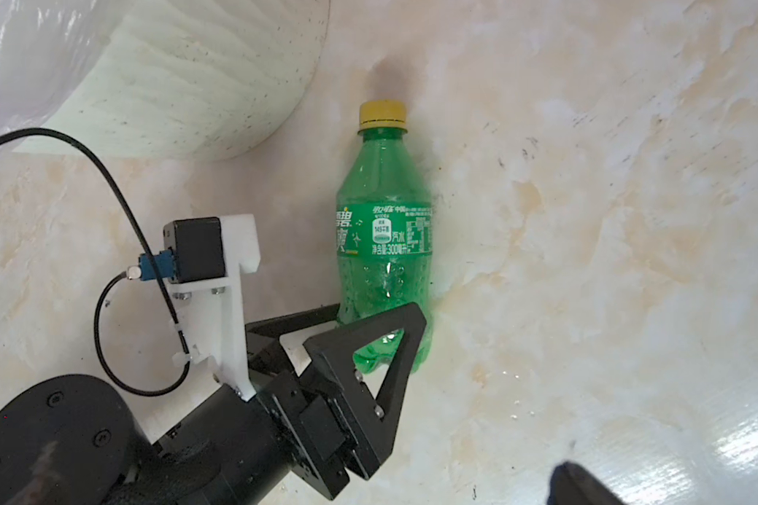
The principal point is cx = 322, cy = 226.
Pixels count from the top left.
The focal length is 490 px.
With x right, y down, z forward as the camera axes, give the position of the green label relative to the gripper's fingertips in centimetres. (4.3, -4.3, 19.7)
